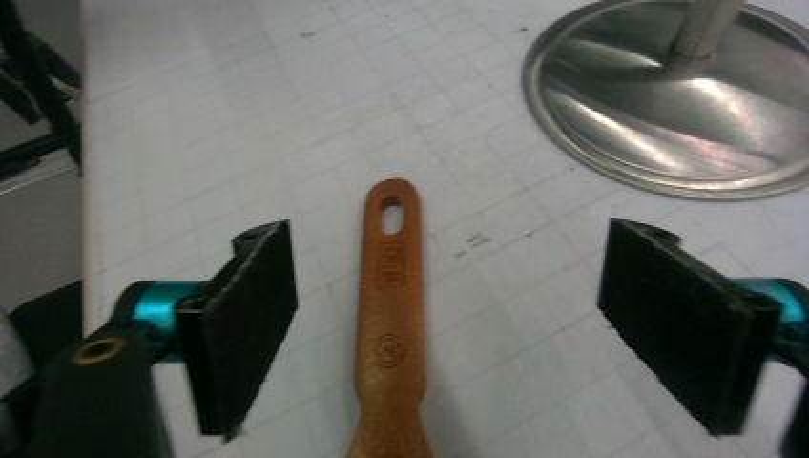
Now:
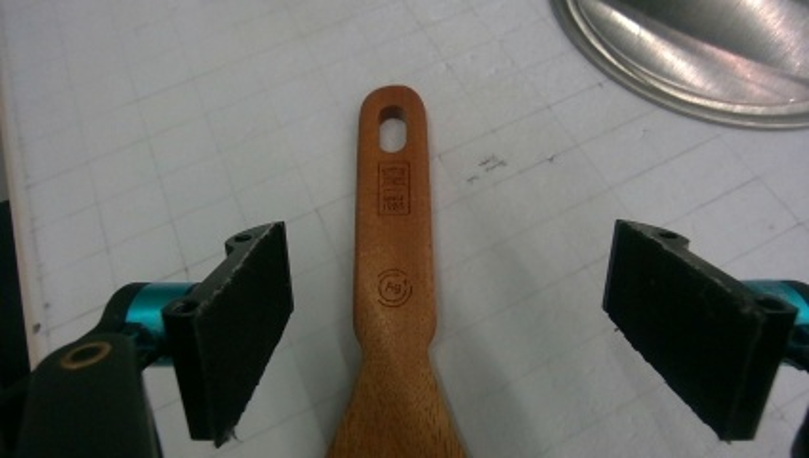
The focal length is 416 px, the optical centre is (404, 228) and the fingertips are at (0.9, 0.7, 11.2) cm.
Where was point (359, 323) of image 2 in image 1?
[359, 382]
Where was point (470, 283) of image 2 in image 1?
[458, 346]
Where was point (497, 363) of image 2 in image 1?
[482, 420]
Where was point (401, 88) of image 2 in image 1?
[399, 181]
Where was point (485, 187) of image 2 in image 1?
[472, 261]
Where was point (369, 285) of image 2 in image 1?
[368, 348]
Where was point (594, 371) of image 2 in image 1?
[573, 427]
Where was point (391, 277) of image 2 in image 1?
[387, 341]
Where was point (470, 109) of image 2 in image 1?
[459, 195]
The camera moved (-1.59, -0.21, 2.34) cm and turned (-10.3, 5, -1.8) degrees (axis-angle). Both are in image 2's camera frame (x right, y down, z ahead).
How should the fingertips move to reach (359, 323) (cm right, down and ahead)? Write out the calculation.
In image 1: (359, 382)
Lens distortion: small
Without the rotation = (359, 382) rotated by (10.3, -5, 1.8) degrees = (321, 301)
Shift in x = 321 − 359 = -38 px
Pixels from centre = 321 − 404 = -83 px
Depth = (focal length × move right − pixels from centre × move ahead) / shift = (416 × (-1.59) − (-83) × 2.34) / (-38) = (-661.44 − (-194.22)) / (-38) = -467.22 / (-38) = 12.3 cm
Right of the camera = (x − centre x) × depth / focal length = (359 − 404) × 12.3 / 416 = -1.3 cm
Down from the camera = (y − centre y) × depth / focal length = (323 − 228) × 12.3 / 416 = 2.8 cm
From the fingertips = (right, down, depth) − fingertips = (-1.3, 2.8, 12.3) − (0.9, 0.7, 11.2) = (-2.2, 2.1, 1.1) cm
Would closing now pinch that exact spot? no
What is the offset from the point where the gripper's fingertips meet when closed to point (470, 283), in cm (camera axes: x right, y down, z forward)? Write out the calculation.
In image 1: (458, 346)
Lens distortion: small
Without the rotation = (458, 346) rotated by (10.3, -5, 1.8) degrees = (418, 269)
Shift in x = 418 − 470 = -52 px
Pixels from centre = 418 − 404 = 14 px
Depth = (focal length × move right − pixels from centre × move ahead) / shift = (416 × (-1.59) − 14 × 2.34) / (-52) = (-661.44 − 32.76) / (-52) = -694.2 / (-52) = 13.4 cm
Right of the camera = (x − centre x) × depth / focal length = (470 − 404) × 13.4 / 416 = 2.1 cm
Down from the camera = (y − centre y) × depth / focal length = (283 − 228) × 13.4 / 416 = 1.8 cm
From the fingertips = (right, down, depth) − fingertips = (2.1, 1.8, 13.4) − (0.9, 0.7, 11.2) = (1.2, 1.1, 2.2) cm
Would closing now pinch that exact spot? no
